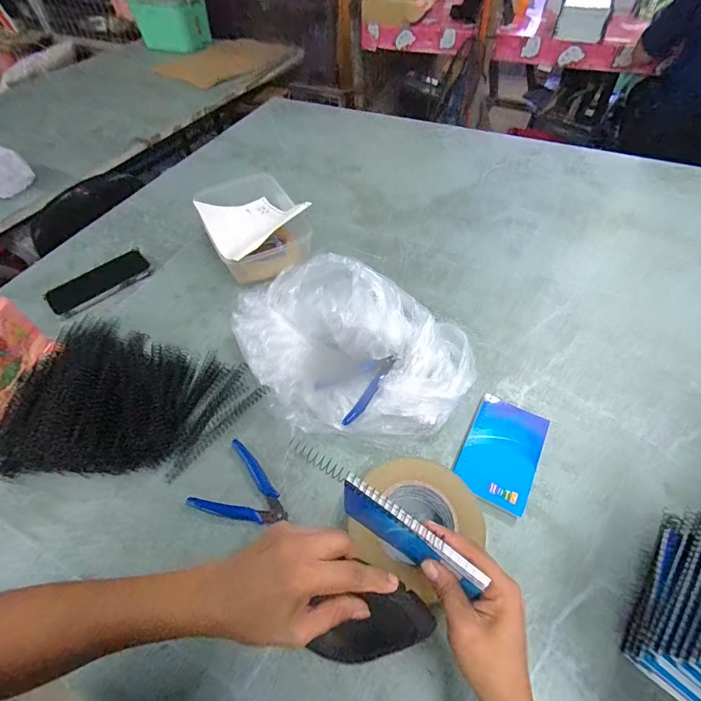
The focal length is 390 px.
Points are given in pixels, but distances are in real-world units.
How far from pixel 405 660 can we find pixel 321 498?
0.549ft

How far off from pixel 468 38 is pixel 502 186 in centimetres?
111.7

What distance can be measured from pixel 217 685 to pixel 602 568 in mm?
387

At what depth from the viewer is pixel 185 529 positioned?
43.7 cm

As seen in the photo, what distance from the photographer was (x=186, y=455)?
18.92 inches

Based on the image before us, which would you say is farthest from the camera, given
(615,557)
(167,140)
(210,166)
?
(167,140)

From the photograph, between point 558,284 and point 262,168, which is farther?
point 262,168

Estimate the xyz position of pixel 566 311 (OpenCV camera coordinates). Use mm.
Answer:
(333, -60, 596)

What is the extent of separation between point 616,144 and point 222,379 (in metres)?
1.812

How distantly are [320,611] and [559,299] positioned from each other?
1.823 feet

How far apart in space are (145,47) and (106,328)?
2181mm

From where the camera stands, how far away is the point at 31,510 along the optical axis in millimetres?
461

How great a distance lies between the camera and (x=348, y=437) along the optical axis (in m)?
0.476

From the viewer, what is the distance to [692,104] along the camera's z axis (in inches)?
49.25

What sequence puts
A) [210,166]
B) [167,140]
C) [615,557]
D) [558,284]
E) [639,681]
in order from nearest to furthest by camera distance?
[639,681]
[615,557]
[558,284]
[210,166]
[167,140]

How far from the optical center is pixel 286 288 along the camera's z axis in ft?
1.766

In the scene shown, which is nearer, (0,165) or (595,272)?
(595,272)

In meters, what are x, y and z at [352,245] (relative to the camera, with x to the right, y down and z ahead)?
(0.004, -0.193, 0.711)

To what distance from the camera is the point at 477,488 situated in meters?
0.434

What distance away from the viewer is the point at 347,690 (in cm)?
34.6

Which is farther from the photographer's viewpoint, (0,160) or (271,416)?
(0,160)

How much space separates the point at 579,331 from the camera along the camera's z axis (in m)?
0.574

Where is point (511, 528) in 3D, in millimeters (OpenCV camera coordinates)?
(175, 193, 419)
